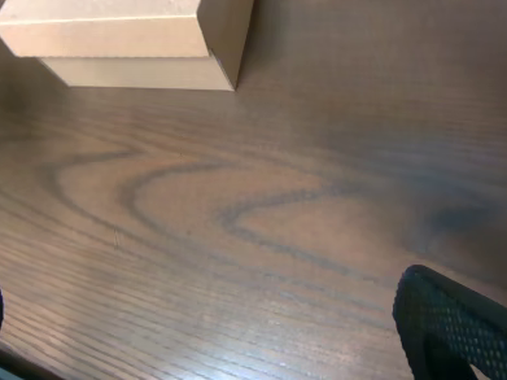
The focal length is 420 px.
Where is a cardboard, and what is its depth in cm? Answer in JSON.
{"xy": [126, 8], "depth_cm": 32.1}
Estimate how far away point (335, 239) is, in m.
0.31
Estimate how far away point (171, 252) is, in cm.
35.1
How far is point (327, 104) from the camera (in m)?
0.36
